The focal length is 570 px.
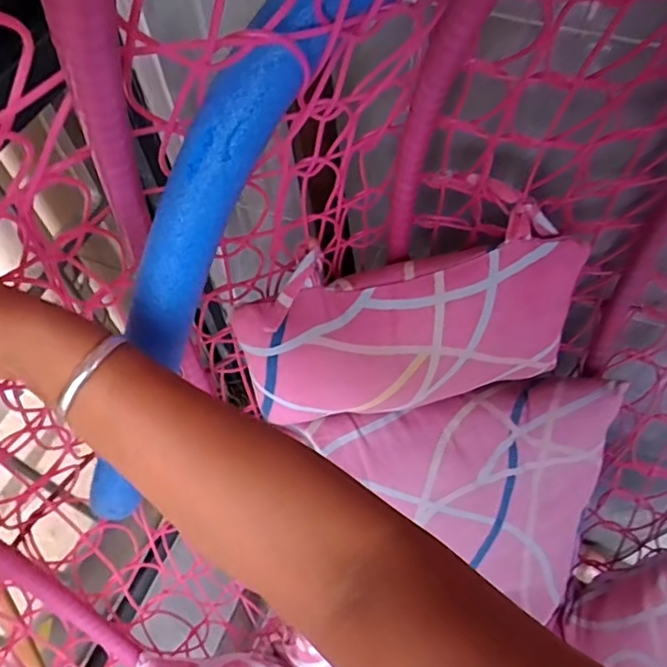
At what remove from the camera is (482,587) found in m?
0.275

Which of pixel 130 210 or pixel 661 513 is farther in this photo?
pixel 661 513

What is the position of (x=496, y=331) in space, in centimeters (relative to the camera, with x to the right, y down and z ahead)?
(15.5, -0.2, 54.1)

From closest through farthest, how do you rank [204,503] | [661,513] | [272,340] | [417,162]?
[204,503]
[417,162]
[272,340]
[661,513]

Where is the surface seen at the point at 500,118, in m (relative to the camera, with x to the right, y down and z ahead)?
(0.111, -0.143, 0.384)

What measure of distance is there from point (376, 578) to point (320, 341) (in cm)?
28.1

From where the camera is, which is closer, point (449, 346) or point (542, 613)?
point (449, 346)

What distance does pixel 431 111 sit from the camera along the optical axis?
1.216 feet

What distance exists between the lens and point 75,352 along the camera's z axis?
0.279 m

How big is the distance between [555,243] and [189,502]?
1.213 feet

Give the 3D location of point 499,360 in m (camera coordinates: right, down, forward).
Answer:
(0.163, 0.027, 0.560)

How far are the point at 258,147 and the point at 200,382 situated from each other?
1.033 ft

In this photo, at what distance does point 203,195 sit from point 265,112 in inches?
2.03

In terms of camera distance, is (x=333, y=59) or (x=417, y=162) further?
(x=417, y=162)

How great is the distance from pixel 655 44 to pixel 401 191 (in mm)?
206

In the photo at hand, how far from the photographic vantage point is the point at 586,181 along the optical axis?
0.451 metres

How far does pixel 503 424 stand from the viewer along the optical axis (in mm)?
646

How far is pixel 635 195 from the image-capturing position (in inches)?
20.23

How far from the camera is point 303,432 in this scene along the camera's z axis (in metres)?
0.637

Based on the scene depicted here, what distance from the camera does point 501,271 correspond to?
509 mm

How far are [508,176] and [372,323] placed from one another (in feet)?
0.705

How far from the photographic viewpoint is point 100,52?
189 mm

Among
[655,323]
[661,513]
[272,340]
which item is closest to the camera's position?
[272,340]
